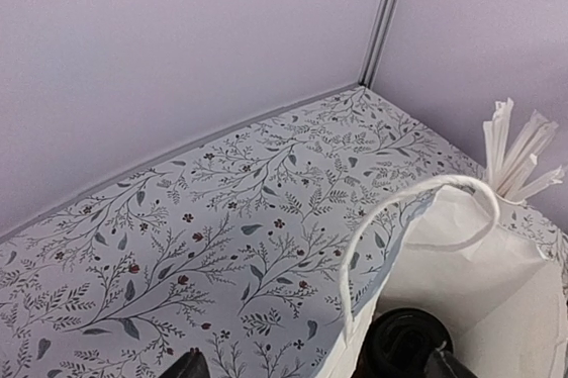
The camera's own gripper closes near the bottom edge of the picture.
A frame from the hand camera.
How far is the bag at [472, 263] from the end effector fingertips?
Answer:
215 millimetres
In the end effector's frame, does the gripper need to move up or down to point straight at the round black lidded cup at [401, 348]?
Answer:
down
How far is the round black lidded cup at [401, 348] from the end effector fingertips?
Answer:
235 millimetres
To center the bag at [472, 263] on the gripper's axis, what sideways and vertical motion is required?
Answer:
130 millimetres to the right, 77 millimetres down
